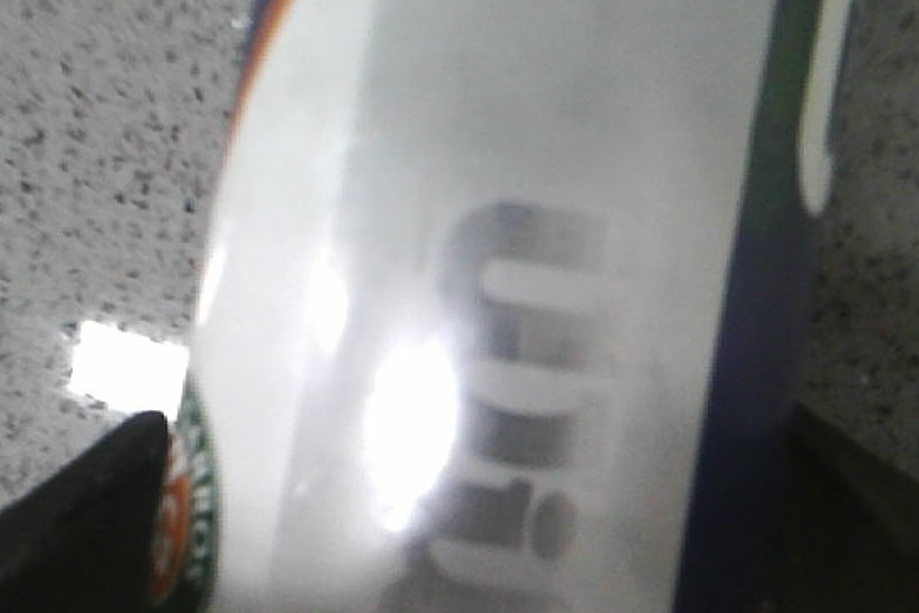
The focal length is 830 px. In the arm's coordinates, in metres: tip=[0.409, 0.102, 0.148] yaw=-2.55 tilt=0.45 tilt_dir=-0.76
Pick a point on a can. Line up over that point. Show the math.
Can: at (516, 272)
Spot straight below the gripper: (463, 462)
Gap right in the picture ~ 0.010 m
Gap up in the picture ~ 0.025 m
Picture right, in the arm's axes = (cos(yaw), sin(yaw)) = (cos(-2.55), sin(-2.55)) = (-0.830, -0.558)
Picture up, in the arm's axes = (-sin(yaw), cos(yaw)) = (0.558, -0.830)
Move = gap right * picture right + gap up * picture up = 0.010 * (-0.830, -0.558) + 0.025 * (0.558, -0.830) = (0.006, -0.026) m
Goal = tip + move = (0.409, 0.102) + (0.006, -0.026) = (0.415, 0.076) m
Length of the move = sqrt(0.006**2 + (-0.026)**2) = 0.027 m
Already lined up (within 0.02 m)? 0.027 >= 0.02, so no
